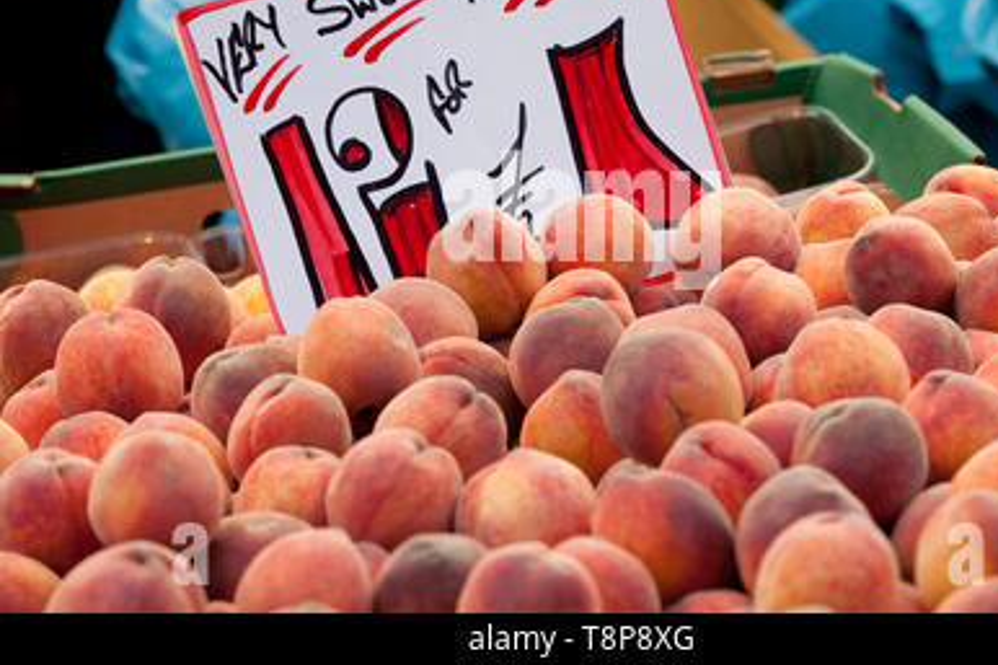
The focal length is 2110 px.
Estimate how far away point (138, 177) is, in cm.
162.3
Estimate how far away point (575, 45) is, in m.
1.384
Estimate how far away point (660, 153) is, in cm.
137.1
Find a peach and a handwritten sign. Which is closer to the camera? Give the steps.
Peach: at (130, 583), depth ≈ 89.6 cm
Handwritten sign: at (451, 97), depth ≈ 136.2 cm
Compare the depths: 89.6 < 136.2
Answer: peach
